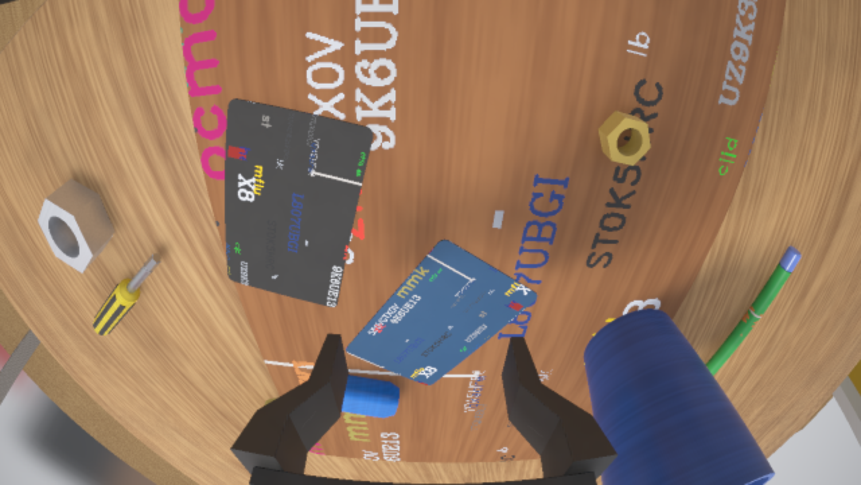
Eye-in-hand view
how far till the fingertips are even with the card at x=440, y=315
Looks like 4.5cm.
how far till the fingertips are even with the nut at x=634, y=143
Looks like 3.8cm.
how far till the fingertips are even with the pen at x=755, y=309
Looks like 4.0cm.
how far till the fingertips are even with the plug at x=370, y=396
Looks like 3.5cm.
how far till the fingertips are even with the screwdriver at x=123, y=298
Looks like 3.2cm.
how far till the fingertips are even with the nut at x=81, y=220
Looks like 2.7cm.
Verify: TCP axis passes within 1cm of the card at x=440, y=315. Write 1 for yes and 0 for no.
0
